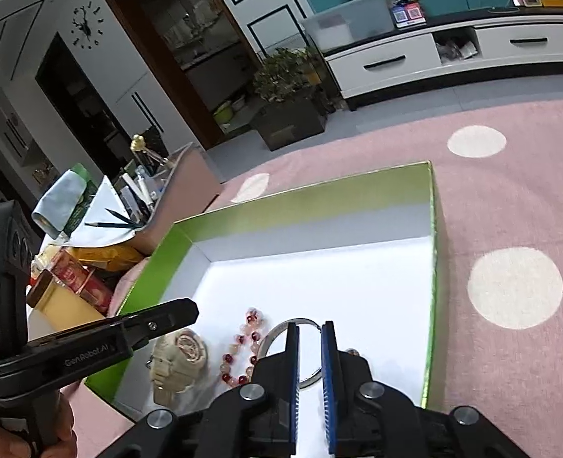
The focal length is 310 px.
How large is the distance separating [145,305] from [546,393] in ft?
1.131

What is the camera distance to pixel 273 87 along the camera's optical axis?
1.814 m

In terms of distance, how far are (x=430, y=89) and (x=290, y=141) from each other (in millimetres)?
877

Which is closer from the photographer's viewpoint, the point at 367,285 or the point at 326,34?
the point at 367,285

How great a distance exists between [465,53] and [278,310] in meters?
1.721

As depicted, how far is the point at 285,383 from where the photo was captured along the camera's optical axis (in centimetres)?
8.1

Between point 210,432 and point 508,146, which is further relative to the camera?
point 508,146

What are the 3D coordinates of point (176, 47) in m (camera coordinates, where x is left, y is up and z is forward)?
(1.390, 2.323, 3.260)

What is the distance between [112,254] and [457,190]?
19.61 inches

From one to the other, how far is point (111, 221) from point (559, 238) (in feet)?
2.010

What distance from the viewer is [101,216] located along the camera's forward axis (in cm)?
51.1

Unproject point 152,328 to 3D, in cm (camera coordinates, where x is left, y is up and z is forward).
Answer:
(8.3, -6.1, 17.5)

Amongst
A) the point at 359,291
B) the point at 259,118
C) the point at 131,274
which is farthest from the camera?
the point at 259,118

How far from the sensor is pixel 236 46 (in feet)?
11.137

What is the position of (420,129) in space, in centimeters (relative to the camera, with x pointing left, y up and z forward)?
(-17.7, 13.3, 35.5)

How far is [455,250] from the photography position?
0.212 metres

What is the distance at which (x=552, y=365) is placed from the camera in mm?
112

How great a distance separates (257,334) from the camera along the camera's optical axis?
0.251 meters

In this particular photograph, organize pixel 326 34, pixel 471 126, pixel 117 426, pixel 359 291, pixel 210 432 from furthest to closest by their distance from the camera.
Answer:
pixel 326 34 > pixel 471 126 > pixel 117 426 > pixel 359 291 > pixel 210 432

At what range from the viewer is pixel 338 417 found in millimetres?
65

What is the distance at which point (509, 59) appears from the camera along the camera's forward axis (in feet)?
3.585

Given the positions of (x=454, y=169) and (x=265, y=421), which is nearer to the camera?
(x=265, y=421)

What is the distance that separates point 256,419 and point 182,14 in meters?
4.583
